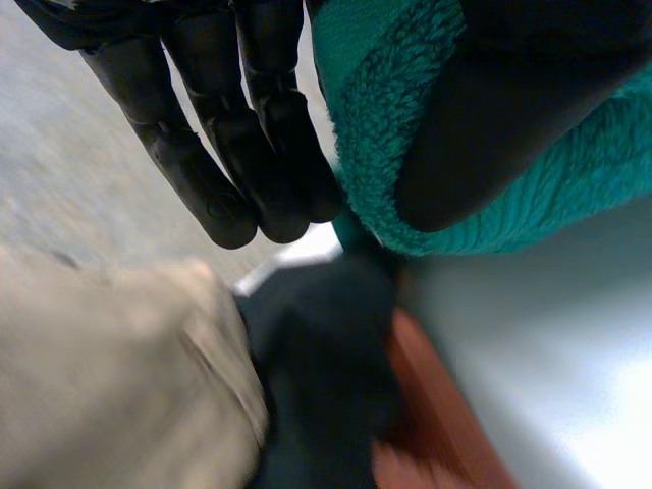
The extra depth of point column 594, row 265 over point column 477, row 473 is 70 mm.
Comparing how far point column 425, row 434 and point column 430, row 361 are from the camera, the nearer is point column 425, row 434.
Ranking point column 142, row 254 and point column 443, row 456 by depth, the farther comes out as point column 142, row 254.
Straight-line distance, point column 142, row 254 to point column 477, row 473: 492 mm.
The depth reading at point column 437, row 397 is 217 mm.
